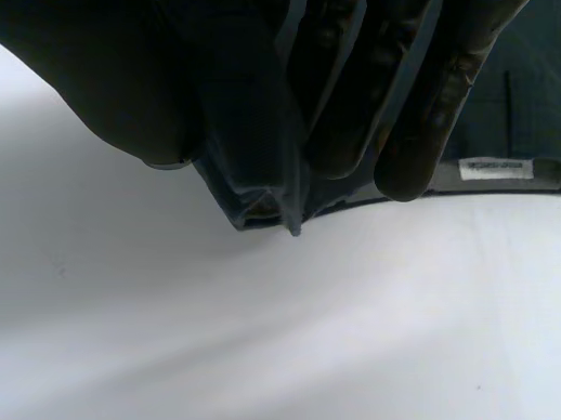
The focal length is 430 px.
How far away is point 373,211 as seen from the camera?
0.807 feet

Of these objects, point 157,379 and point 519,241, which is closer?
point 157,379

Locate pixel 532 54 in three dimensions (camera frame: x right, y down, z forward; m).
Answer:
(0.189, -0.117, 0.316)

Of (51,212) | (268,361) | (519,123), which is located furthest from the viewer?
(519,123)

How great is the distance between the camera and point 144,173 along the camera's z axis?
193mm

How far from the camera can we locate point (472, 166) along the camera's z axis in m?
0.281

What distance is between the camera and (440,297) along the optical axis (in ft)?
0.860

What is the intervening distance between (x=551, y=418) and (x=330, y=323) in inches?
7.31

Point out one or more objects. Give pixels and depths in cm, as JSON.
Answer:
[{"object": "dark shorts", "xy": [549, 73], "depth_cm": 31.9}, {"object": "label", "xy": [496, 168], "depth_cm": 28.8}]

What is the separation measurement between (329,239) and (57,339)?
136 mm

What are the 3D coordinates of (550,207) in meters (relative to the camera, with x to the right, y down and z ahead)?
(0.199, -0.002, 0.316)

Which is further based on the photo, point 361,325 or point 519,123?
point 519,123

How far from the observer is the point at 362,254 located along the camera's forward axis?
24.0 cm

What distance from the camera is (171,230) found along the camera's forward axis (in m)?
0.196

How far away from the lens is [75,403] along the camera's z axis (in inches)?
6.83

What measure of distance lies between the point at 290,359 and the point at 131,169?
12.0 centimetres

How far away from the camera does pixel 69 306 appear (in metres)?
0.176

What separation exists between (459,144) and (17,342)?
0.867 ft
